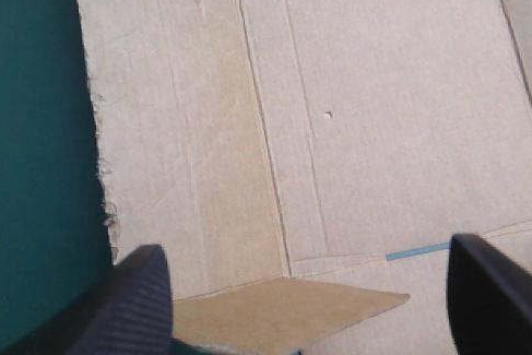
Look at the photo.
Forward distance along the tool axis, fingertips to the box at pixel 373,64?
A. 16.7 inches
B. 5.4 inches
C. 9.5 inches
C
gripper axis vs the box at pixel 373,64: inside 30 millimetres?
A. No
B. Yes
A
